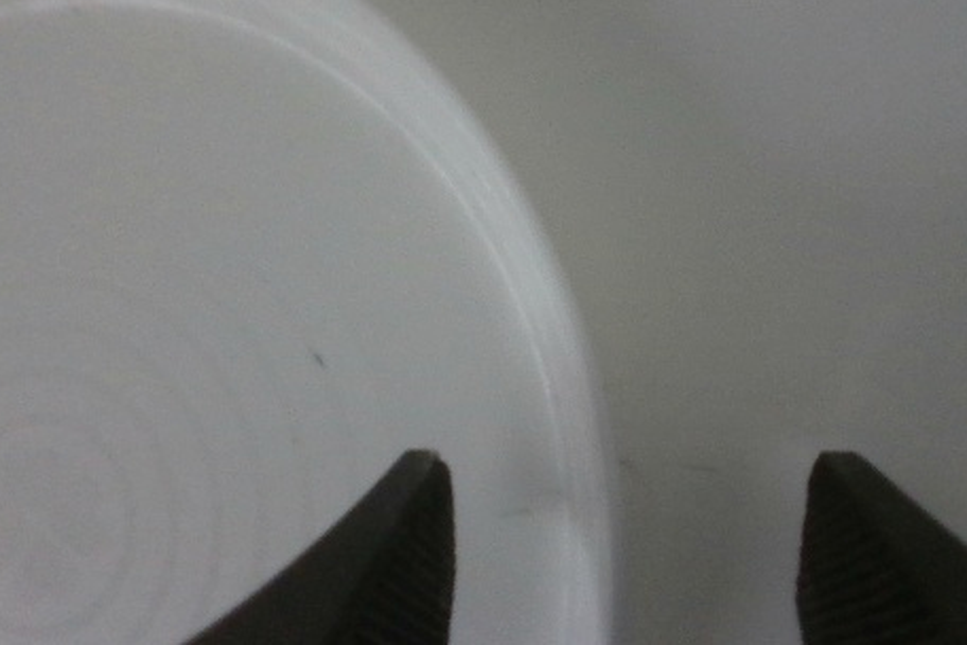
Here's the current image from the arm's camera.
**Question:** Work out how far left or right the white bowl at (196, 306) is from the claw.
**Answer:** Approximately 68mm left.

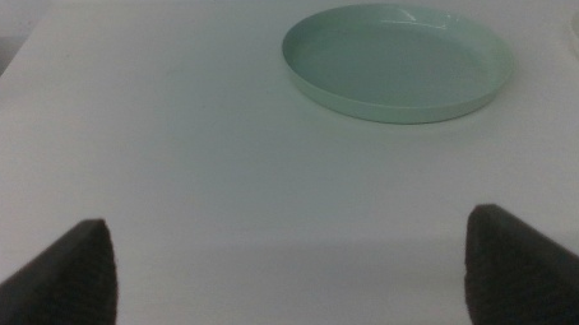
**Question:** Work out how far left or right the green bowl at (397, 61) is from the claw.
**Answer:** Approximately 102mm right.

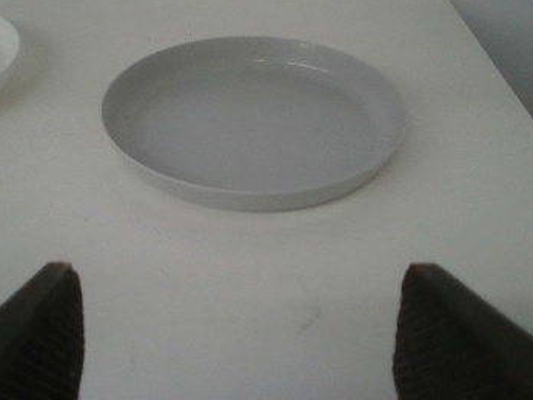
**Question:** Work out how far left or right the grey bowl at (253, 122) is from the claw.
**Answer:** Approximately 21mm right.

